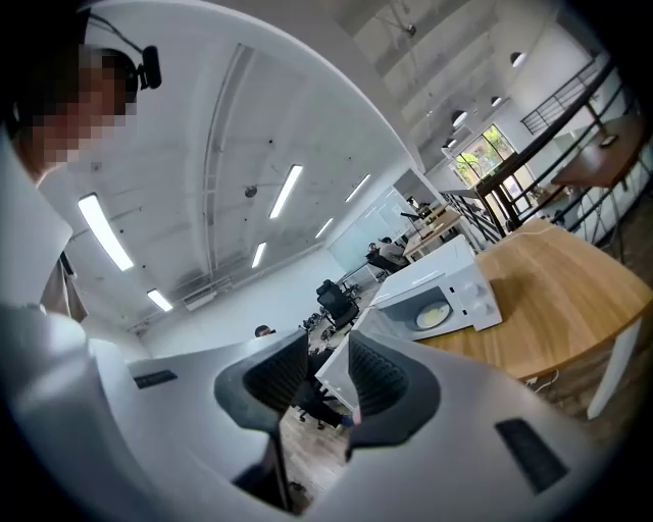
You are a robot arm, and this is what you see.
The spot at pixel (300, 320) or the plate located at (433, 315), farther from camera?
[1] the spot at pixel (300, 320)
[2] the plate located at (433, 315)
[1]
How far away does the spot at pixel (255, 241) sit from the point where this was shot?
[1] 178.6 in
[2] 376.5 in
[1]
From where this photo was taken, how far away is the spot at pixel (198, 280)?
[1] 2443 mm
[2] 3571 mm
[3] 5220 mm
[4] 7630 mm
[2]
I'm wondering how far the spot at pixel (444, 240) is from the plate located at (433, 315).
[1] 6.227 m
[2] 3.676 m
[2]
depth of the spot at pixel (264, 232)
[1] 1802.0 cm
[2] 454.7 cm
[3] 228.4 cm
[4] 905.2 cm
[2]
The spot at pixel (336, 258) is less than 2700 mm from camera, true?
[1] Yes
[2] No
[2]
